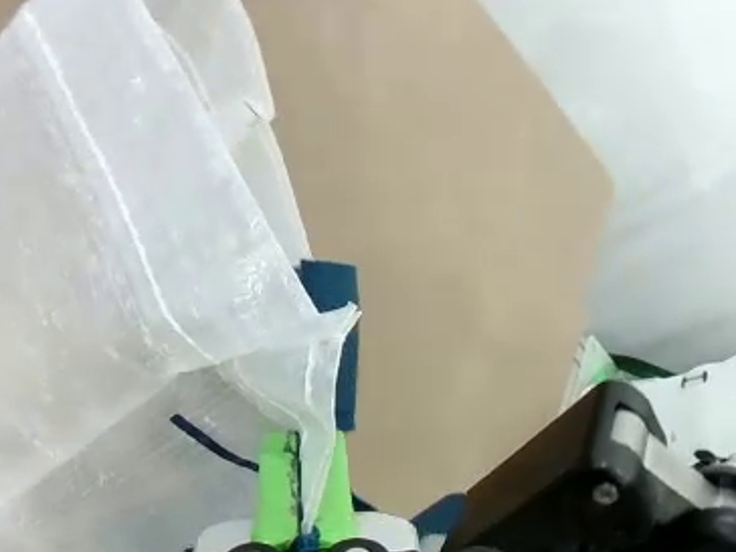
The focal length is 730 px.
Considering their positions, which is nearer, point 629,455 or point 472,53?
point 629,455

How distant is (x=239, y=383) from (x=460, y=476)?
0.434m

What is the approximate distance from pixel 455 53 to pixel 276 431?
25.01 inches

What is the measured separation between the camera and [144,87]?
0.139 metres

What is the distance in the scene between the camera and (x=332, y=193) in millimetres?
540

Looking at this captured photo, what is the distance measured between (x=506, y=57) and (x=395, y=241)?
1.083 feet

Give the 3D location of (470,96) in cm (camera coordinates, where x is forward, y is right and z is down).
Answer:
(70.7, 10.2, -17.8)

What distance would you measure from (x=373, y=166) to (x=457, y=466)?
0.243 metres

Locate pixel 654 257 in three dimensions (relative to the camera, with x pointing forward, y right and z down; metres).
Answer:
(1.406, 0.577, -0.037)

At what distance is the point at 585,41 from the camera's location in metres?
1.111

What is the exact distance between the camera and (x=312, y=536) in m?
0.113

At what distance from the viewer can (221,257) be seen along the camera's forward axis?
138 millimetres

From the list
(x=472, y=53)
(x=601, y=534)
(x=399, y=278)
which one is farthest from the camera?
(x=472, y=53)

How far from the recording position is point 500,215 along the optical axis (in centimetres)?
67.8

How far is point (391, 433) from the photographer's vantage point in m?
0.509

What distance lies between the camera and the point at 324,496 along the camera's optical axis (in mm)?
121

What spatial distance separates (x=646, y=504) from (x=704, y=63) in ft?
3.600

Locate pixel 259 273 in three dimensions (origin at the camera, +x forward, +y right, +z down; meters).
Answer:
(0.137, -0.020, 0.000)

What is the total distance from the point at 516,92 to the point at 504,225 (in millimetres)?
184

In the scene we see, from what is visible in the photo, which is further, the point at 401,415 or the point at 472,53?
the point at 472,53

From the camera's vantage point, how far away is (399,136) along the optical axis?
0.613 m

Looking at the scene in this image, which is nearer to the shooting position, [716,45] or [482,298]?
[482,298]

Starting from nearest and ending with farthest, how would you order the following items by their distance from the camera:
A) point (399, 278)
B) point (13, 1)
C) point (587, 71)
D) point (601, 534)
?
1. point (601, 534)
2. point (13, 1)
3. point (399, 278)
4. point (587, 71)
